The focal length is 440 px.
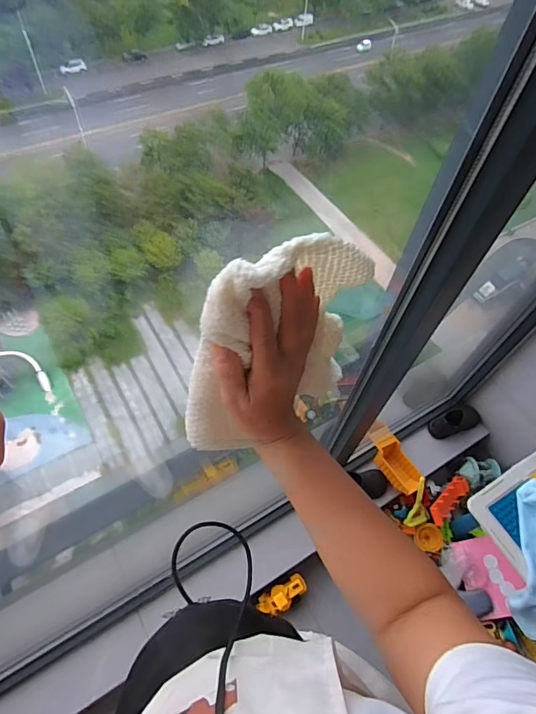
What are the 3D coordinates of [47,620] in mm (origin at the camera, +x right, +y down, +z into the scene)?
(-583, 696, 1152)

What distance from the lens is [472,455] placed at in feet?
4.76

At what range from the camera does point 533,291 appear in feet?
3.68

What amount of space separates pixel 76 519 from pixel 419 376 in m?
1.19

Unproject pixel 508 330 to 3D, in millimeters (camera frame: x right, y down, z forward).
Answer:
(681, -75, 1236)

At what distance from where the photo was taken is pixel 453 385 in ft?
4.89

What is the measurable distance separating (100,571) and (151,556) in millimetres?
142

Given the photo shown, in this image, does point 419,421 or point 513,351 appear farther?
point 419,421

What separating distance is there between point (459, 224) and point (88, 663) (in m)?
1.33

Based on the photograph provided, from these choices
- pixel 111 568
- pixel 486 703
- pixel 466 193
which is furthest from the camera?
pixel 111 568

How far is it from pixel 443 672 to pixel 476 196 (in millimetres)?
400

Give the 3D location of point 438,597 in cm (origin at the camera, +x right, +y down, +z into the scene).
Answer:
(13.9, 19.5, 35.5)

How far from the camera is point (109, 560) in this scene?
49.15 inches

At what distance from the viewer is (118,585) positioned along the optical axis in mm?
1227

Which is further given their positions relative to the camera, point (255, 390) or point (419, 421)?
point (419, 421)

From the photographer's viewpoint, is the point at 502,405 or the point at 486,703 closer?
the point at 486,703

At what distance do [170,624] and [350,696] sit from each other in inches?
11.20

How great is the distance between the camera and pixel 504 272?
1196 mm

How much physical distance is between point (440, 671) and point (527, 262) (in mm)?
1093

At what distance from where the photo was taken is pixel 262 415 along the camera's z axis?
1.239ft

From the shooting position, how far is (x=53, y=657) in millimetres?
1124

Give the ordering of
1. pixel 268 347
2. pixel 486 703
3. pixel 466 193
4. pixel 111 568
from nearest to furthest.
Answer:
pixel 486 703 → pixel 268 347 → pixel 466 193 → pixel 111 568

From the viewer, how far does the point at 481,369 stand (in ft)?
4.51
